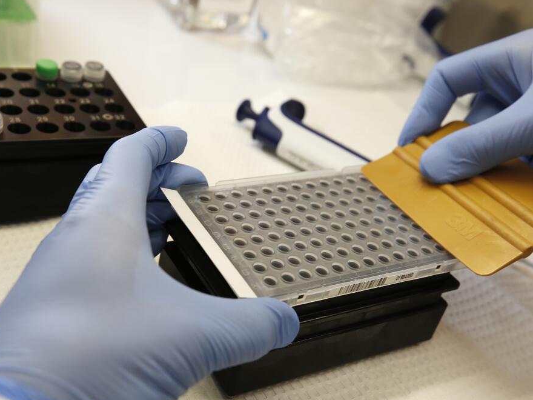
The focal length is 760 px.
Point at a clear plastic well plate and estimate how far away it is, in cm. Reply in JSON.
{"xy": [307, 234], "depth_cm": 42.0}
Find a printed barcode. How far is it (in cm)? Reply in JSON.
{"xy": [361, 286], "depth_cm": 39.8}
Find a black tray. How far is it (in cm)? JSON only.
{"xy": [319, 318], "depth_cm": 39.5}
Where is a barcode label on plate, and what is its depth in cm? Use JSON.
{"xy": [372, 283], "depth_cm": 40.1}
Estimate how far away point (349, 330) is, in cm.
41.5
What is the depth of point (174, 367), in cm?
32.7
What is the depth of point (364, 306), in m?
0.411
